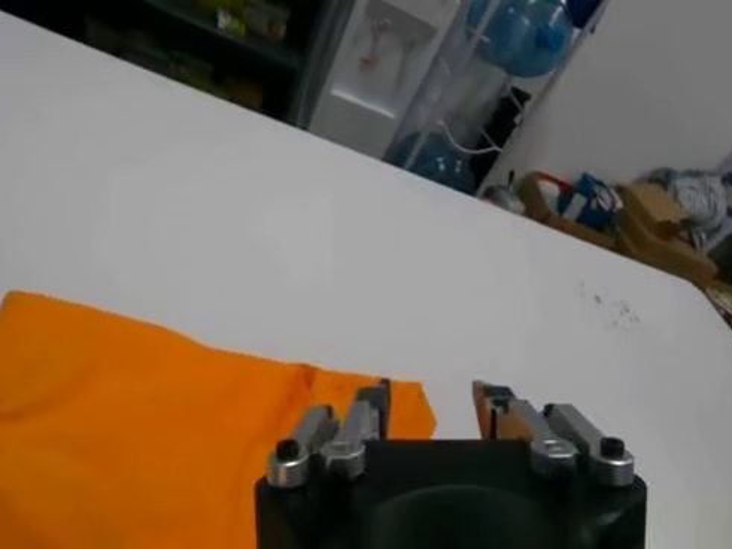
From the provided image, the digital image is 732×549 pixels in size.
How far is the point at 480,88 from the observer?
202.5 cm

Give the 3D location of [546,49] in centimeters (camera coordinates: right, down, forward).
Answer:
(55.5, -68.9, 145.9)

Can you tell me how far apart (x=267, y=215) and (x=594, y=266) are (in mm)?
504

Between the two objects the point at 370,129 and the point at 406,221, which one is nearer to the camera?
the point at 406,221

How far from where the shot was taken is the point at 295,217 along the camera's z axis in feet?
1.616

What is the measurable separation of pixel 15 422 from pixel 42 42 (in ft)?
1.402

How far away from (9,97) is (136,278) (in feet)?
0.725

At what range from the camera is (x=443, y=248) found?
1.864 feet

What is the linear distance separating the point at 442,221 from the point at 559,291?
17.8cm

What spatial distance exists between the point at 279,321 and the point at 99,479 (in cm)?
16.1

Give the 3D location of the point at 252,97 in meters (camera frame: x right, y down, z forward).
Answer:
(-0.422, -0.663, 1.887)

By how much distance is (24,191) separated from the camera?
1.241 ft

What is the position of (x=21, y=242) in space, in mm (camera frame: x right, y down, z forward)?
(-229, -21, 347)

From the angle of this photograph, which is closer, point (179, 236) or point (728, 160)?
point (179, 236)

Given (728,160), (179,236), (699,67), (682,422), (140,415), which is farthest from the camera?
(728,160)

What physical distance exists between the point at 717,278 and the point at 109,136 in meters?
2.919

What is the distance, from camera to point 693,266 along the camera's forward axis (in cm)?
218.2

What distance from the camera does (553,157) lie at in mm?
2281

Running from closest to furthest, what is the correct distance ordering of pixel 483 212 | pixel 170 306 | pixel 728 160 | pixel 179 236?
pixel 170 306
pixel 179 236
pixel 483 212
pixel 728 160

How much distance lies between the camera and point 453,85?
2.014m

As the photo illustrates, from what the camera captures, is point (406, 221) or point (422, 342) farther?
point (406, 221)

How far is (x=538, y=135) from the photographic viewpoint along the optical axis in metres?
2.196

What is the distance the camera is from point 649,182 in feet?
7.796
